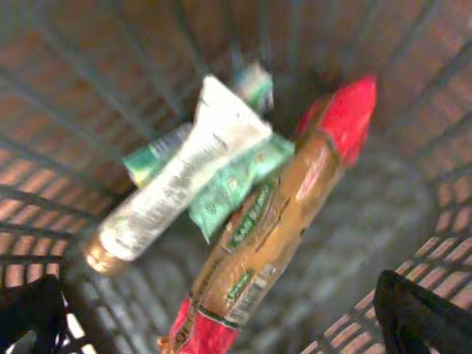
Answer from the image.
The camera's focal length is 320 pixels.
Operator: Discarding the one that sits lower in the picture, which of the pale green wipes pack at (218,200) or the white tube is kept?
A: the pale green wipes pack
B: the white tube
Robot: B
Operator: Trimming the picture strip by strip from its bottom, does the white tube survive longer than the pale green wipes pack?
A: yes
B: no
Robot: A
